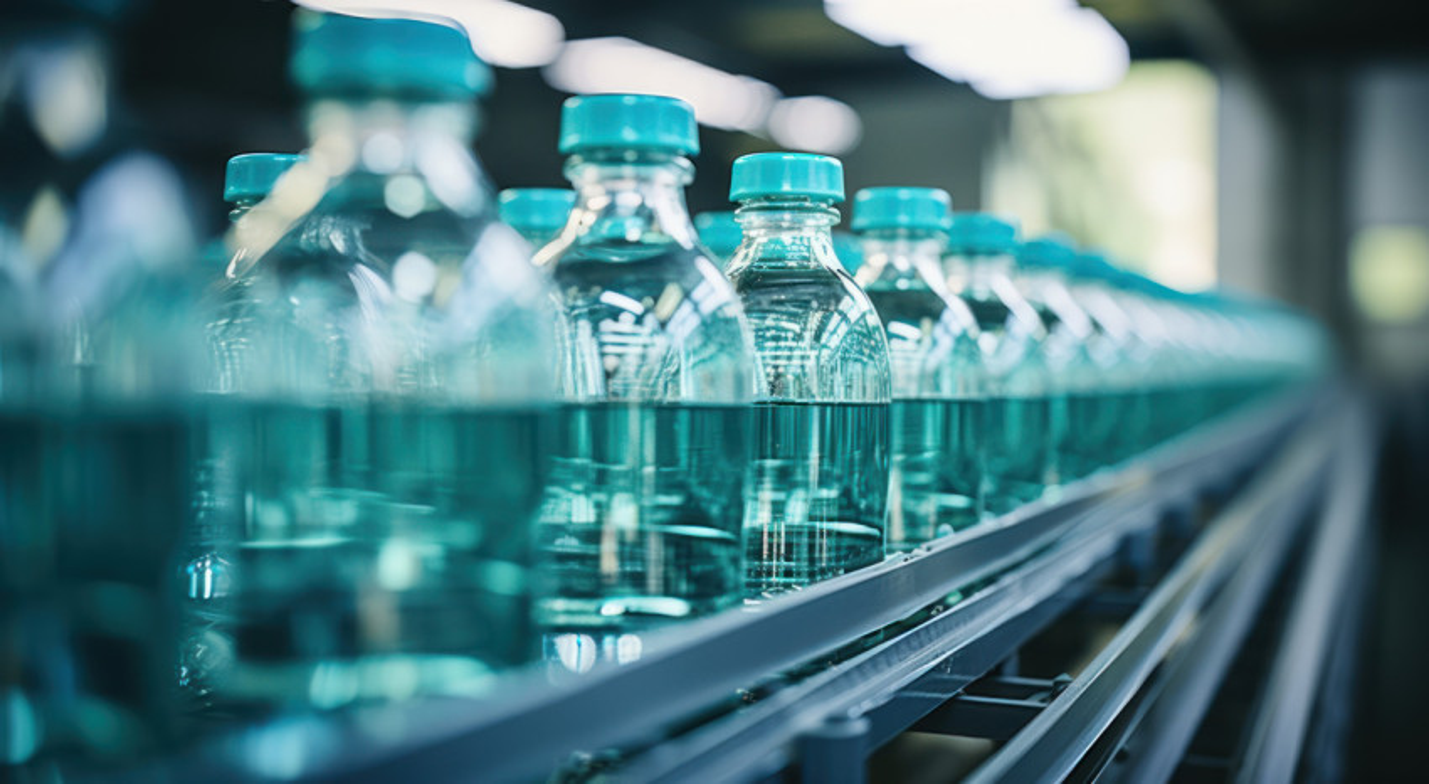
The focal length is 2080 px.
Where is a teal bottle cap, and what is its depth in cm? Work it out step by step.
Pixel: (384, 58)
Opposite edges: (293, 47), (490, 69)
Span in pixels = √((490 - 293)² + (69 - 47)²) = 198 px
True span ≈ 4.0 cm
Depth = focal length · true span / span in pixels = 2080 · 4.0 / 198 = 42.0 cm
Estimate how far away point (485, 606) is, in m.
0.44
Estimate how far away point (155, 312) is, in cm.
40.7
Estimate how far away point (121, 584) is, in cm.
40.3
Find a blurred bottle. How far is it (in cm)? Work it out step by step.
Pixel: (385, 386)
Opposite edges: (380, 699), (395, 22)
Span in pixels = √((395 - 380)² + (699 - 22)²) = 677 px
True span ≈ 14.4 cm
Depth = focal length · true span / span in pixels = 2080 · 14.4 / 677 = 44.2 cm
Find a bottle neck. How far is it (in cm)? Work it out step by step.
Pixel: (631, 197)
Opposite edges: (575, 190), (688, 209)
Span in pixels = √((688 - 575)² + (209 - 190)²) = 115 px
True span ≈ 3.0 cm
Depth = focal length · true span / span in pixels = 2080 · 3.0 / 115 = 54.3 cm
